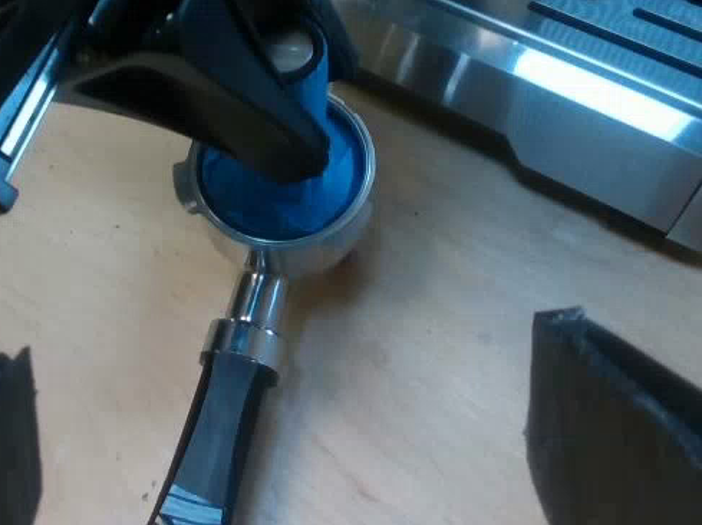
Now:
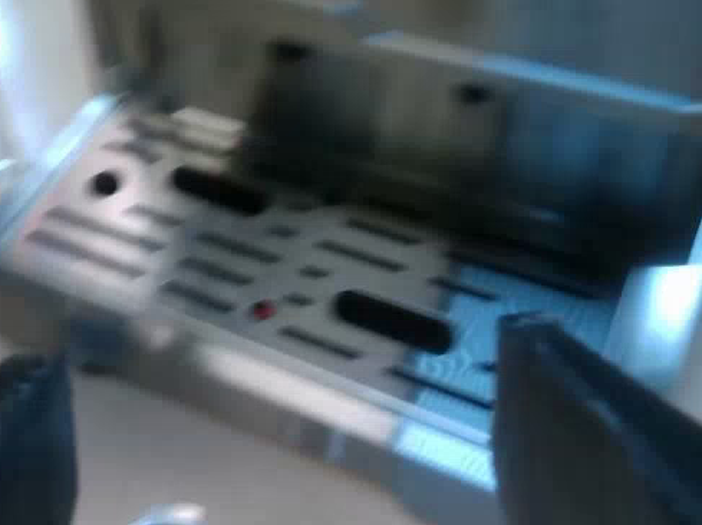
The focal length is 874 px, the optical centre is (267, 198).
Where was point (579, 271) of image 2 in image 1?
out of view
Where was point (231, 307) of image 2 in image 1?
out of view
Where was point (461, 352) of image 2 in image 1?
[614, 0]
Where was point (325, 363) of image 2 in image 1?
out of view
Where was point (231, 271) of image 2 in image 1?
out of view
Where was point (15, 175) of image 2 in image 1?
out of view
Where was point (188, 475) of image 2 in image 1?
hidden
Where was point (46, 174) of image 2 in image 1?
out of view
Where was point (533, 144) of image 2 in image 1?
out of view
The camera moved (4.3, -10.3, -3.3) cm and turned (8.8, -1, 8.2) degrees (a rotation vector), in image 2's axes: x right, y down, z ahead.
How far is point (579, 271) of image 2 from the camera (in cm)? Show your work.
In image 1: out of view, so can't triangulate
Depth by eye ~ 37.6 cm
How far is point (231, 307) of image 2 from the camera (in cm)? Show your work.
In image 1: out of view, so can't triangulate
Depth by eye ~ 38.9 cm
